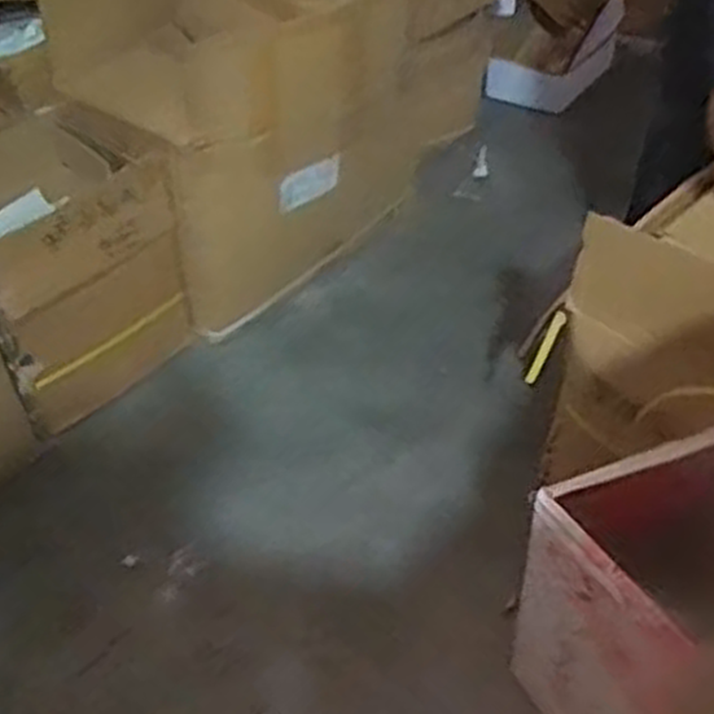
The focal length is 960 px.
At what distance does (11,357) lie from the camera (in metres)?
1.474

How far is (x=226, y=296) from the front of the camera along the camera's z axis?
5.710 ft

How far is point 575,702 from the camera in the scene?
116.4cm

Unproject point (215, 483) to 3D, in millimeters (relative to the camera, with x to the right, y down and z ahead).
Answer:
(-228, 205, 1530)

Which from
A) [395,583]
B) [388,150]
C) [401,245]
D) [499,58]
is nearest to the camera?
[395,583]

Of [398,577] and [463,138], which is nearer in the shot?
[398,577]

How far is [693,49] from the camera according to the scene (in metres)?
1.515

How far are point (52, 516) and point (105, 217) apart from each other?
0.478m

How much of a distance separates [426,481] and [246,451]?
306 millimetres

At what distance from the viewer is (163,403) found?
165.1 cm

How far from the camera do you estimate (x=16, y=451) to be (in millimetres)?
1538

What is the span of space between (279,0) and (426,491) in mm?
778

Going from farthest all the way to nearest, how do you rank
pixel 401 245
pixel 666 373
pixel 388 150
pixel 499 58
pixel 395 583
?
pixel 499 58 > pixel 401 245 > pixel 388 150 > pixel 395 583 > pixel 666 373

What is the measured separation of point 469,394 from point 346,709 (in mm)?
602

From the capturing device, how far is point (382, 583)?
136.9cm

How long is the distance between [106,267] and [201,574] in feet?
1.688

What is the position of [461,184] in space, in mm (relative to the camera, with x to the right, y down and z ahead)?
(225, -375, 2145)

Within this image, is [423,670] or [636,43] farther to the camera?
[636,43]

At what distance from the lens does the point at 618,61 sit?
236.5 centimetres

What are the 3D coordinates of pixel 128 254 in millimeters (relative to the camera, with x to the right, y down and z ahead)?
(-373, -168, 1550)

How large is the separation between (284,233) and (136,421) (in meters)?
0.425

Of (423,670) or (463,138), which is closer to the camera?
(423,670)

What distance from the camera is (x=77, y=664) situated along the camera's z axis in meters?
1.336
